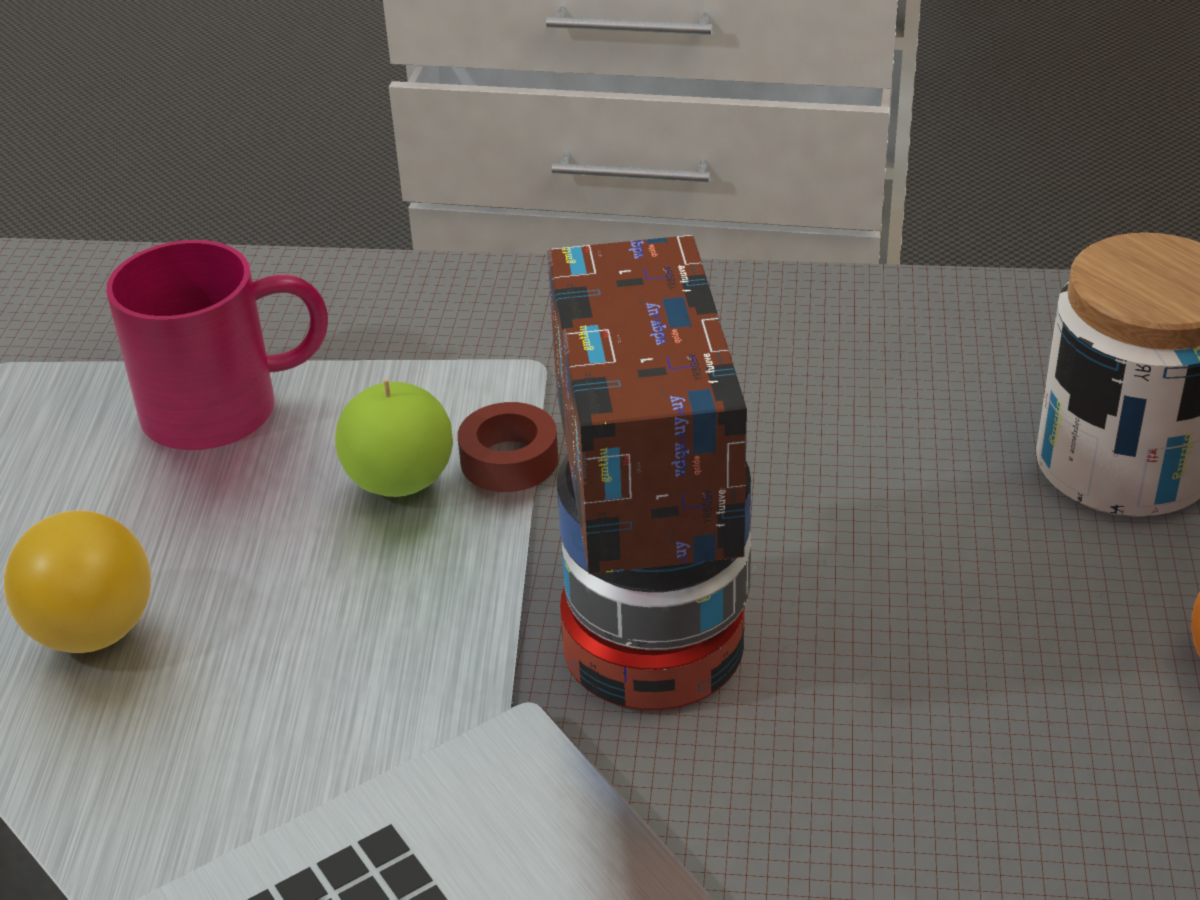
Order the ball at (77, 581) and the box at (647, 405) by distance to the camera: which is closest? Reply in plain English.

Of the two, the ball at (77, 581) and the box at (647, 405), the one nearest the camera is the box.

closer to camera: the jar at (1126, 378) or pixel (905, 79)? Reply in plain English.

Comparing how far the jar at (1126, 378) and pixel (905, 79) are from the camera, the nearer is the jar at (1126, 378).

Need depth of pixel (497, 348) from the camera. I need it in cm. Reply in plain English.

The distance between the lens and pixel (497, 348) is 104.1 cm.

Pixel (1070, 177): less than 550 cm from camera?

yes

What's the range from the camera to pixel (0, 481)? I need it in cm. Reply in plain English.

The range from the camera to pixel (0, 481) is 96.0 cm.

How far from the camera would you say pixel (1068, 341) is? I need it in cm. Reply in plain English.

In this image, the depth of pixel (1068, 341) is roughly 87.0 cm.

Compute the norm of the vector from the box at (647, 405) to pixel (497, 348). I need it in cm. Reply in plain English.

The 3D distance between the box at (647, 405) and pixel (497, 348) comes to 35.8 cm.

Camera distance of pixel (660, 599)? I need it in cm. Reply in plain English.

In camera coordinates, pixel (660, 599) has a depth of 77.8 cm.

